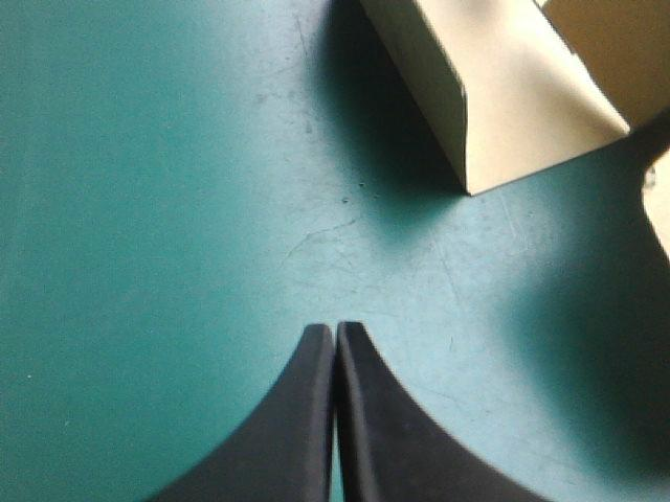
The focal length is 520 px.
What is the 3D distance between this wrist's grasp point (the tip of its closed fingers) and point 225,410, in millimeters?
117

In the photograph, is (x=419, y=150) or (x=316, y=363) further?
(x=419, y=150)

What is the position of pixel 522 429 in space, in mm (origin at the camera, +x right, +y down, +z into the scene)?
(82, 88, 224)

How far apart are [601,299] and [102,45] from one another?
297 millimetres

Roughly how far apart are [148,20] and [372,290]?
0.674ft

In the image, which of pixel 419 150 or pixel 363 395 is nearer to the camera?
pixel 363 395

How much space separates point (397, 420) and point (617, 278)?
0.222m

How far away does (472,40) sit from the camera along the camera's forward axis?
31.4 centimetres

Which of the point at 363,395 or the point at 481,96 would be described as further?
the point at 481,96

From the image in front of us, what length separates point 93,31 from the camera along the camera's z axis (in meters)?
0.299

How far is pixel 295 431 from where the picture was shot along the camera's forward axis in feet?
0.243

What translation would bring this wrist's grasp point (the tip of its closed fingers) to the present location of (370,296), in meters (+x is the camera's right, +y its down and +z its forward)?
(0.017, 0.002, 0.125)

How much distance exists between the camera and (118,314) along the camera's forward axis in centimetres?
23.1

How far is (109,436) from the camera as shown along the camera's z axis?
21.0 cm

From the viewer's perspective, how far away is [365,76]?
0.299 metres

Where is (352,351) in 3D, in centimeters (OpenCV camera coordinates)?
(0.4, 2.4, 9.9)

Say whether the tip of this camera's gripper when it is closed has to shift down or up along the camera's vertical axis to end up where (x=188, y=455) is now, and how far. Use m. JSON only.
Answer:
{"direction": "down", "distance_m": 0.061}

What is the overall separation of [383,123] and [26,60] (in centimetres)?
19.9

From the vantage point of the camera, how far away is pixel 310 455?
0.068 meters

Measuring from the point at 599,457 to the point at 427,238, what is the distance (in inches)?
4.66

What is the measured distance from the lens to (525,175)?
277 mm

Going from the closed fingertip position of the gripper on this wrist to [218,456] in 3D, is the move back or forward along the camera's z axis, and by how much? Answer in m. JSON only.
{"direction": "back", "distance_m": 0.052}

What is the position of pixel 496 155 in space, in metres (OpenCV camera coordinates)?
(0.090, -0.038, 0.281)

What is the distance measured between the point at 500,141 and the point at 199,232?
0.168 metres

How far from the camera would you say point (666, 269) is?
0.261 metres
